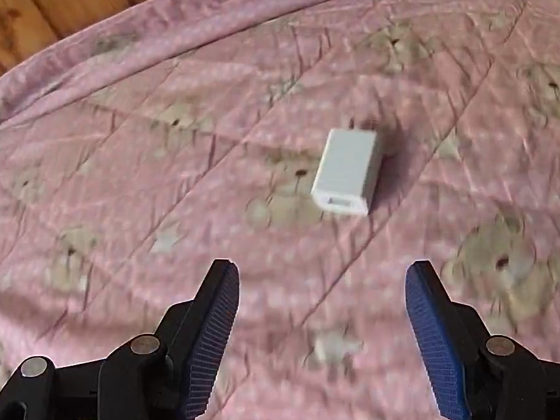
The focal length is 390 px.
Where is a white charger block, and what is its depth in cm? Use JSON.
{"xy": [346, 180], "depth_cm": 20.6}
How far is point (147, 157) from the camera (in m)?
0.276
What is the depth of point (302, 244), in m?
0.206
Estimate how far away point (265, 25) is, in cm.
33.2
